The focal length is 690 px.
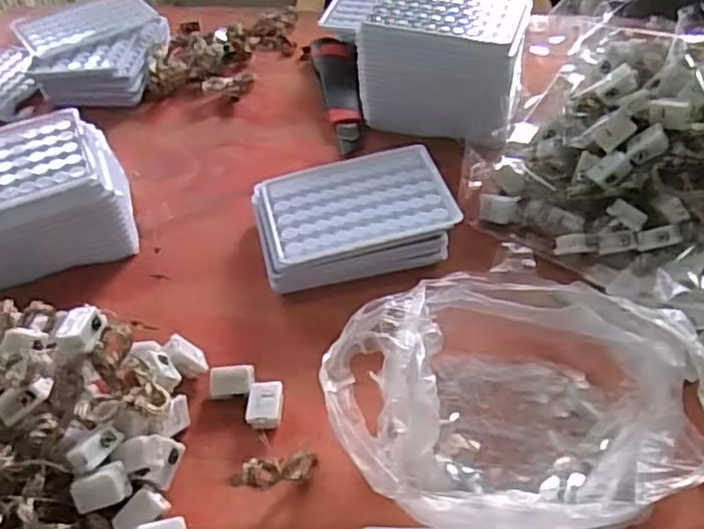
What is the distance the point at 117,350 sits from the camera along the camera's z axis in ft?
1.339

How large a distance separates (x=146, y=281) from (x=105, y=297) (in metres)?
0.031

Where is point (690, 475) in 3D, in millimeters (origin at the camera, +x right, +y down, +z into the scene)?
(169, 106, 347)

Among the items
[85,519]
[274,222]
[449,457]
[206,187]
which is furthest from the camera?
[206,187]

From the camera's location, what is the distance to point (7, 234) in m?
0.472

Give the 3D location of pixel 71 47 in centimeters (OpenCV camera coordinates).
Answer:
(-27.2, -21.0, 67.0)

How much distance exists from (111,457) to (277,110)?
0.390m

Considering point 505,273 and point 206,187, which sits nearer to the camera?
point 505,273

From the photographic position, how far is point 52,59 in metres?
0.663

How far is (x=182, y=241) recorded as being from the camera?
539 millimetres

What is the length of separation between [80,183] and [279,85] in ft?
0.891

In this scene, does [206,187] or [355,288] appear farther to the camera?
[206,187]

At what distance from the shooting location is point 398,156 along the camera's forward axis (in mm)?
536

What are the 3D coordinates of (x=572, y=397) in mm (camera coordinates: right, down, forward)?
(137, 83, 432)

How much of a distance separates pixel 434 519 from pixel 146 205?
13.73 inches

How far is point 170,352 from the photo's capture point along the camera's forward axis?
1.422 feet

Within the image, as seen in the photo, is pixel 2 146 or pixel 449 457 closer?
pixel 449 457

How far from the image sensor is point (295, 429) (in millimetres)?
418

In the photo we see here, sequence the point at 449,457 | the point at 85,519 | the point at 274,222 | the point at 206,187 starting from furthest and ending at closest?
the point at 206,187, the point at 274,222, the point at 449,457, the point at 85,519

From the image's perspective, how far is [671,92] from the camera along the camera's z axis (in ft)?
1.606

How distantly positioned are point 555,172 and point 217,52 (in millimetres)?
372

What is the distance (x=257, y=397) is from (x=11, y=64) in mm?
515

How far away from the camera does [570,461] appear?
1.306 feet
